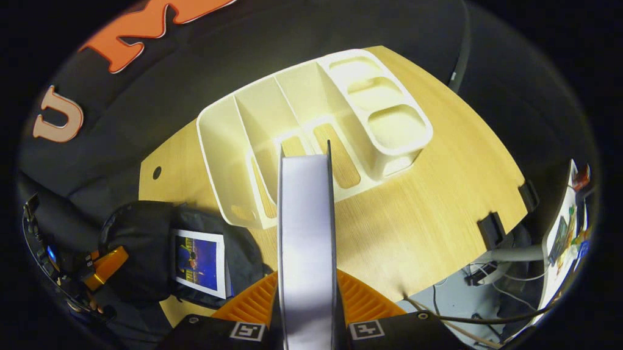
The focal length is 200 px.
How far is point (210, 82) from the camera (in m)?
0.455
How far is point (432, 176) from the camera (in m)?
0.324
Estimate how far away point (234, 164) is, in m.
0.398
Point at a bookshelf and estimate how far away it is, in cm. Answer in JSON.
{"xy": [301, 122], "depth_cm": 42.5}
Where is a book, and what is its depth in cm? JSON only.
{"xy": [306, 244], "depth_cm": 10.3}
